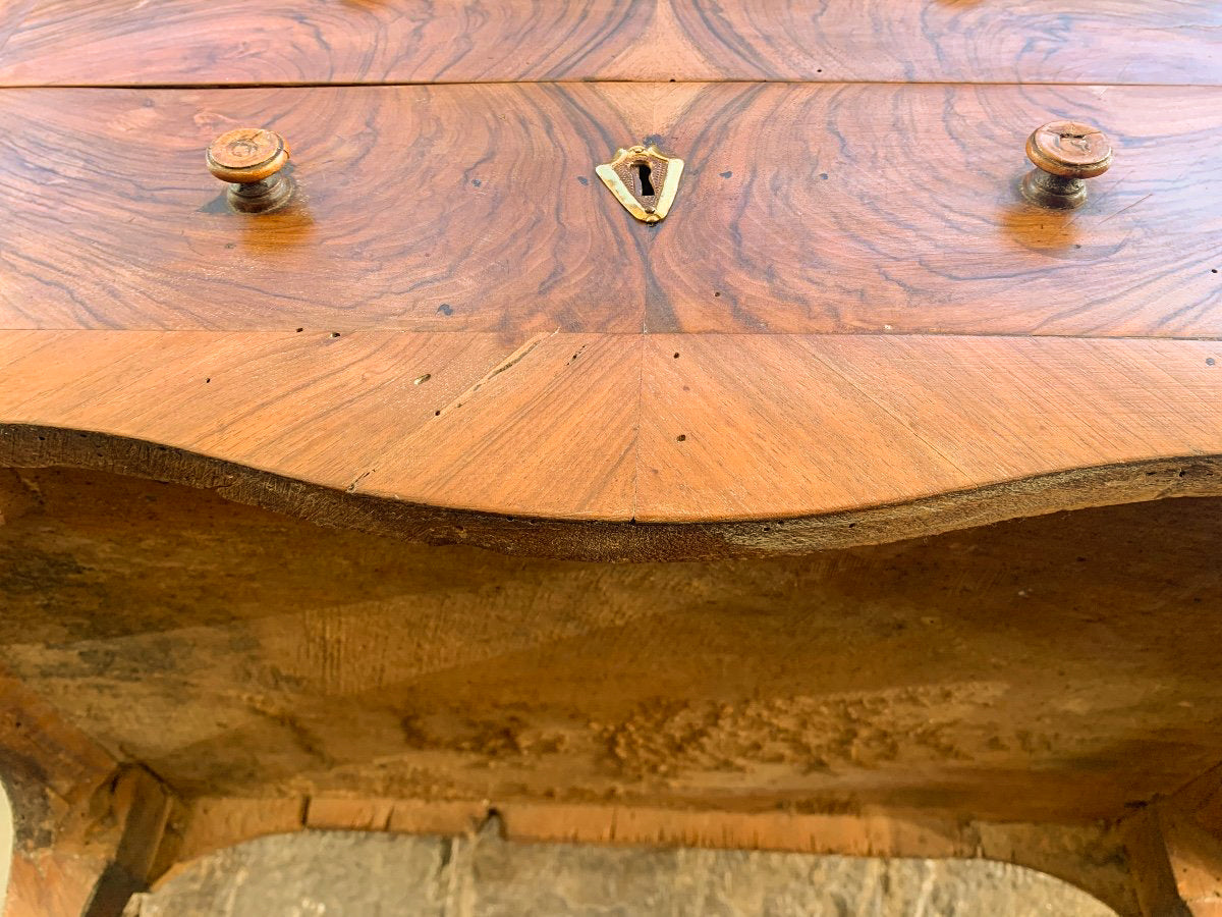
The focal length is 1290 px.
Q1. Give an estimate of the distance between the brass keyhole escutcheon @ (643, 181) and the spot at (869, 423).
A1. 0.132 m

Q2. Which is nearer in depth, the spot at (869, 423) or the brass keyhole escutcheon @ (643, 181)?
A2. the spot at (869, 423)

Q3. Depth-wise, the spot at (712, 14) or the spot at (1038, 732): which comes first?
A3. the spot at (712, 14)

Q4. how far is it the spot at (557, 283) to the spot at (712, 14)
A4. 0.168 m

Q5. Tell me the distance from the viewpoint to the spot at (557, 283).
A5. 0.430 m

